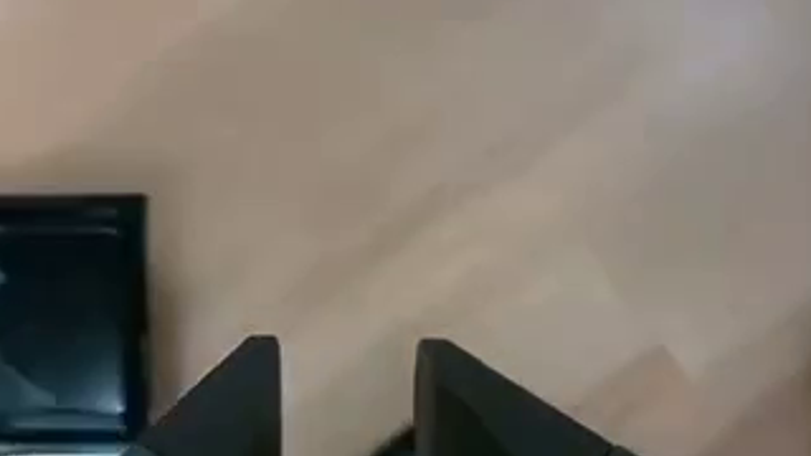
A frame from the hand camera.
Operator check: the small square black dish at x=11, y=295 left or right of TCP? Answer: Left
Robot, how far forward along the approach axis is the small square black dish at x=11, y=295 from your fingertips? Measure in centimeters. Answer: 8 cm
